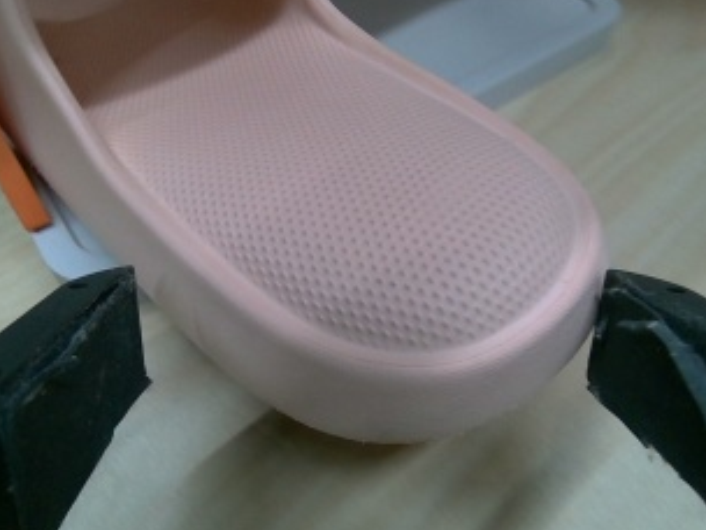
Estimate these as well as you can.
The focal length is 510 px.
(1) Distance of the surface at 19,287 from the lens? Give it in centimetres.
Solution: 13.9 centimetres
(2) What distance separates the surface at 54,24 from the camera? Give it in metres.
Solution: 0.146 metres
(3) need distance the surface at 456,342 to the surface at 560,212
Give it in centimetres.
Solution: 3.8 centimetres
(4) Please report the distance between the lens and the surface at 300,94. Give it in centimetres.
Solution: 14.3 centimetres
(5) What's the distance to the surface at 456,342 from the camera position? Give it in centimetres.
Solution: 8.3 centimetres
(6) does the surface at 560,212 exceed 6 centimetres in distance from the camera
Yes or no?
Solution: yes
